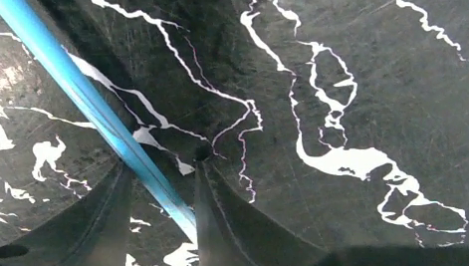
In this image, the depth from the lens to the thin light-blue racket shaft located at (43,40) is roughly 10.5 cm.
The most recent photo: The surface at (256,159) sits 15.0 cm from the camera.
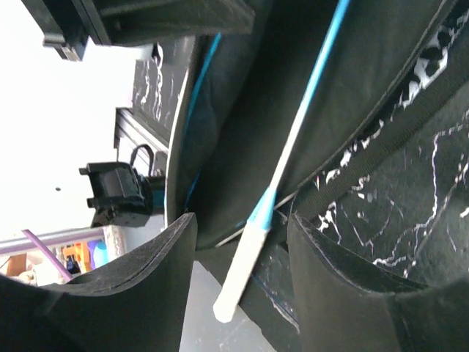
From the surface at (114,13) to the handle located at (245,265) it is 28.5 cm.
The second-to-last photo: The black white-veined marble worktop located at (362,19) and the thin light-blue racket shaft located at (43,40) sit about 8.4 cm from each other.
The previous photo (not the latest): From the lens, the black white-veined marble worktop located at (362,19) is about 11.7 cm away.
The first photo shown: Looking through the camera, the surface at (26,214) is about 16.0 cm away.
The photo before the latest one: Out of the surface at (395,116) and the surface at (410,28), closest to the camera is the surface at (410,28).
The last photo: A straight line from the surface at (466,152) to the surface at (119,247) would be 71.1 cm long.
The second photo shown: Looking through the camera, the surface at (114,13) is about 16.1 cm away.
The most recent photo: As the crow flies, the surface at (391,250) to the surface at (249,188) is 15.4 cm.
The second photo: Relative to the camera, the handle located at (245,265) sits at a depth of 36.5 cm.
